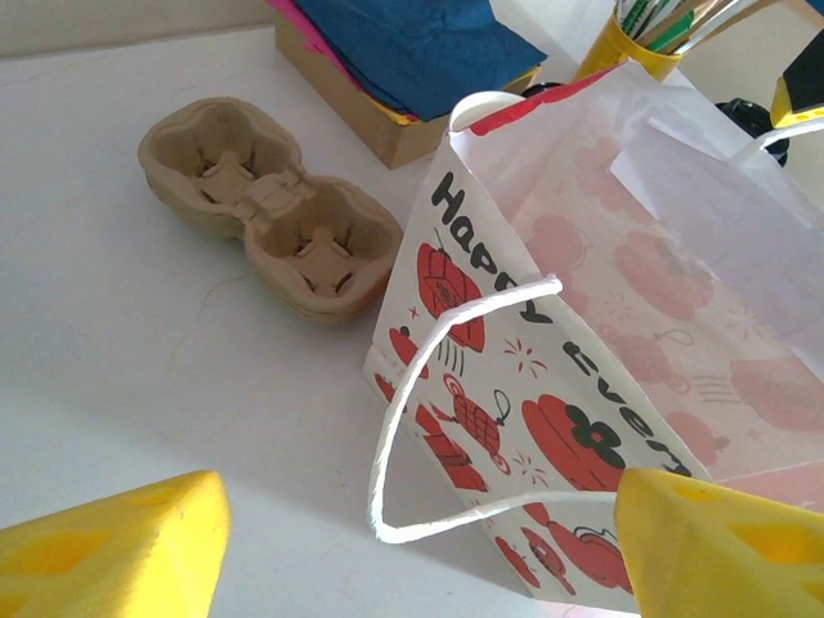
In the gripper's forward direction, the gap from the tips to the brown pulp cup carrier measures 36.9cm.
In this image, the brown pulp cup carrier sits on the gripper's left.
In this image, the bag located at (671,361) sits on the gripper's right.
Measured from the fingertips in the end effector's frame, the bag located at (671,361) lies 15.1cm right, 8.7cm down and 18.9cm forward.
